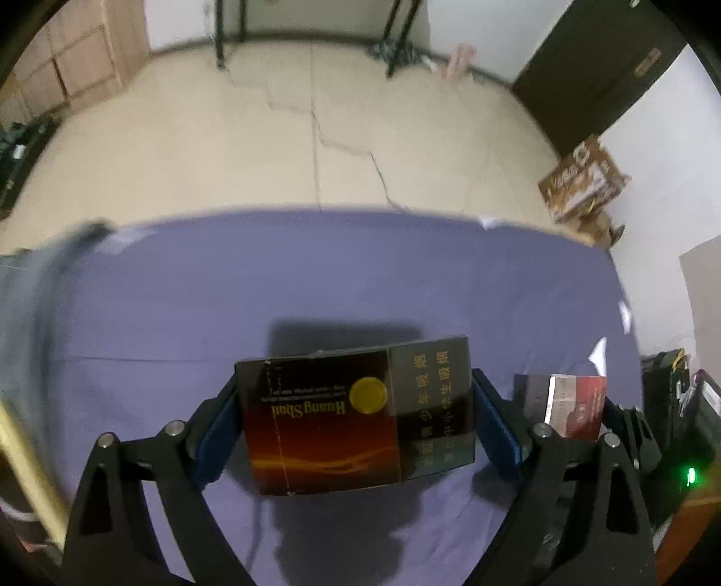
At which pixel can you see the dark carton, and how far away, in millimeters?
(356, 417), 91 millimeters

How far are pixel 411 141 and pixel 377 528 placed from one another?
3.511 ft

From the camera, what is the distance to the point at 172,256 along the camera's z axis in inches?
5.43

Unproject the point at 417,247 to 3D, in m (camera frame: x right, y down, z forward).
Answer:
(0.042, -0.038, 0.180)

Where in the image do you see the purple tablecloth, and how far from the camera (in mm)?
(316,280), 157 mm

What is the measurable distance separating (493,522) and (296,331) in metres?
0.188

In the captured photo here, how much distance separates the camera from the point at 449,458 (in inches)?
3.58

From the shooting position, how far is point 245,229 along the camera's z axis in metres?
0.154

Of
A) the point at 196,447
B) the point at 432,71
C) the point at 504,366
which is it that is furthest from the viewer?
the point at 432,71

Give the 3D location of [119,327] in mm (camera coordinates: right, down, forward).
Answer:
(-138, 14, 119)

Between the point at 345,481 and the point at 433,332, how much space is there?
10.8 cm

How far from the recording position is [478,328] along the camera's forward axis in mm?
178

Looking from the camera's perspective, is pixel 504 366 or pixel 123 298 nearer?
pixel 123 298

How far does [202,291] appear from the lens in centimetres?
13.9

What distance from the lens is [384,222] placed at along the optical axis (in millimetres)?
179

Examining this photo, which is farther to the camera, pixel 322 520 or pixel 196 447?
pixel 322 520

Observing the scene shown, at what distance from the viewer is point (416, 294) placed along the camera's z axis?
0.171m

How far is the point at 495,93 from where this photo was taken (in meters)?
1.286

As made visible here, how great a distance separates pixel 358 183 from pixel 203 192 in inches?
17.30
